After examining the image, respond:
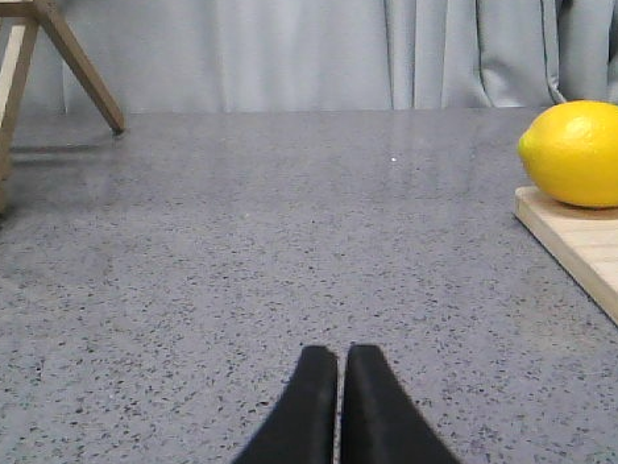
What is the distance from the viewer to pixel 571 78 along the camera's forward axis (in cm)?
73.4

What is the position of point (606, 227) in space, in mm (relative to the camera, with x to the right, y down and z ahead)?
(172, -3, 370)

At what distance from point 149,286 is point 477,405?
0.622 feet

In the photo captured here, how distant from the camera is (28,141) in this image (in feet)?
2.136

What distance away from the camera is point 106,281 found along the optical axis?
37.1cm

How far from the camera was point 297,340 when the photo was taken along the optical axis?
1.005 feet

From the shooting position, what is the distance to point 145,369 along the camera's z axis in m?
0.291

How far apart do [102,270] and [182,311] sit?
7.5 cm

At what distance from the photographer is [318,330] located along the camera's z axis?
314mm

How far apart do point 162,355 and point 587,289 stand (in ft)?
0.698

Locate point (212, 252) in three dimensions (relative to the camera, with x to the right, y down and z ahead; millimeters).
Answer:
(-58, 12, 400)

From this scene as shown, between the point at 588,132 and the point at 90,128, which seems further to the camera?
the point at 90,128

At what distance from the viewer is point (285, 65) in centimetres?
74.0

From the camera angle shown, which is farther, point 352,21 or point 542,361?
point 352,21

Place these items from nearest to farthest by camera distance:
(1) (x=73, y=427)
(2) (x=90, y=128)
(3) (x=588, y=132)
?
(1) (x=73, y=427)
(3) (x=588, y=132)
(2) (x=90, y=128)

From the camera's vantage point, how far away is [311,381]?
100mm

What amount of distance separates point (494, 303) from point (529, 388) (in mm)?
69
